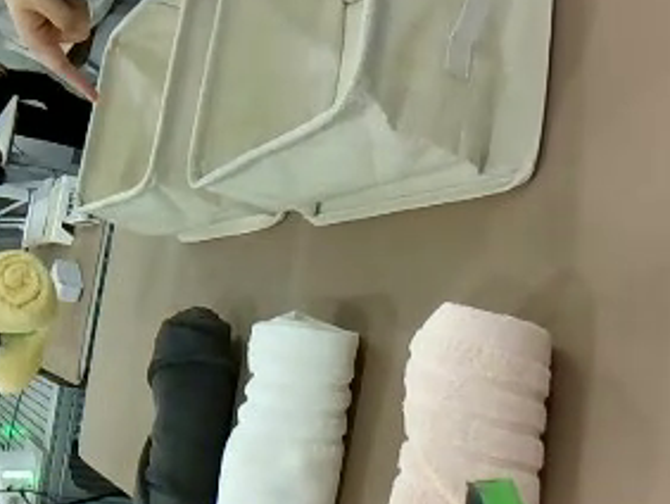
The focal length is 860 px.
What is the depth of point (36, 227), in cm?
277.7
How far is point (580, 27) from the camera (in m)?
0.478
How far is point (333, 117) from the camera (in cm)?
46.2
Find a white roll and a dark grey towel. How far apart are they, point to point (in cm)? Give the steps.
White roll: at (281, 464), depth ≈ 58.6 cm
Dark grey towel: at (193, 372), depth ≈ 77.9 cm
Difference across the image ≈ 8.3 cm
Depth difference = 77.9 − 58.6 = 19.3 cm
Distance = √(difference across the image² + depth difference²) = √(8.3² + 19.3²) = 21.0 cm
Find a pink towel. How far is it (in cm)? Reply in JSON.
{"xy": [478, 369], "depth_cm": 42.9}
